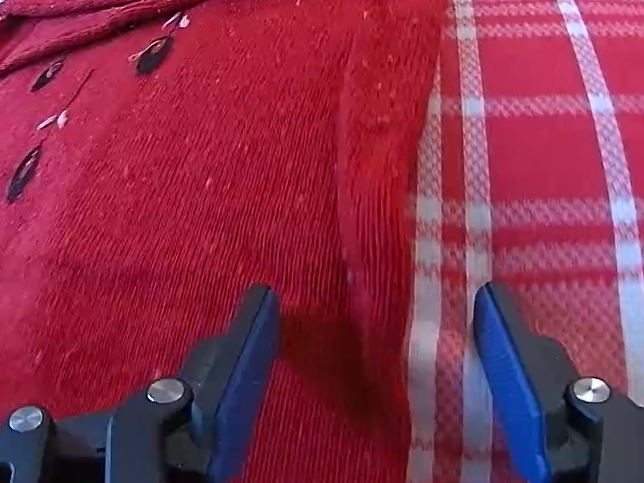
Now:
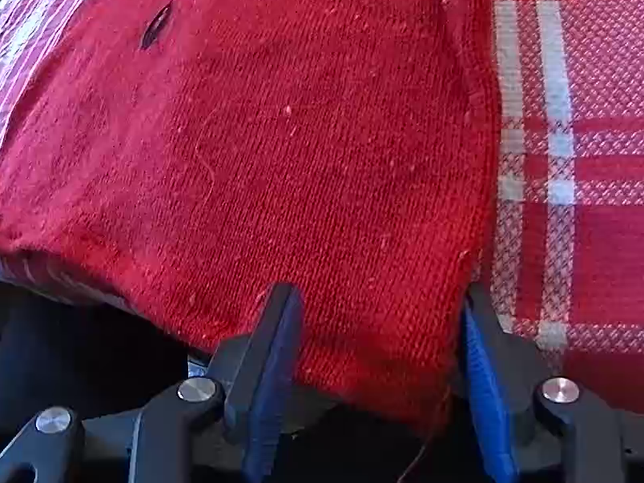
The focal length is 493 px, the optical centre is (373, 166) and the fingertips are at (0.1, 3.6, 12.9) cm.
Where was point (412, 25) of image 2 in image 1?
[308, 304]
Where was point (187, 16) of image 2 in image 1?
[53, 180]
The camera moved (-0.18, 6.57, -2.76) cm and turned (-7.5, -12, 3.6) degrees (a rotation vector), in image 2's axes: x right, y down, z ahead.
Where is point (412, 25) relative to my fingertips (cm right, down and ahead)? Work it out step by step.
In image 1: (308, 304)
Lens distortion: small
Without the rotation = (308, 304) rotated by (7.5, 12, -3.6) degrees = (419, 236)
Parallax in y = 236 - 25 = 211 px
Pixels from centre = 236 - 166 = 70 px
Depth = (focal length * move down - pixels from centre * move ahead) / parallax = (493 * 6.57 - 70 * (-2.76)) / 211 = (3239.01 - (-193.2)) / 211 = 3432.21 / 211 = 16.3 cm
Right of the camera = (x - centre x) * depth / focal length = (412 - 373) * 16.3 / 493 = 1.3 cm
Down from the camera = (y - centre y) * depth / focal length = (25 - 166) * 16.3 / 493 = -4.7 cm
From the fingertips = (right, down, depth) - fingertips = (1.3, -4.7, 16.3) - (0.1, 3.6, 12.9) = (1.2, -8.3, 3.4) cm
Would the fingertips close on that exact spot? no
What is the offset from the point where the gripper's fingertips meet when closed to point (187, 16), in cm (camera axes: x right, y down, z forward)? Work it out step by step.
In image 1: (53, 180)
Lens distortion: too large to triangulate
Depth by eye: about 23.4 cm
Right of the camera: about -9.6 cm
Down from the camera: about -7.8 cm
From the fingertips = (right, down, depth) - fingertips = (-9.6, -7.8, 23.4) - (0.1, 3.6, 12.9) = (-9.7, -11.4, 10.5) cm
Would the fingertips close on that exact spot? no
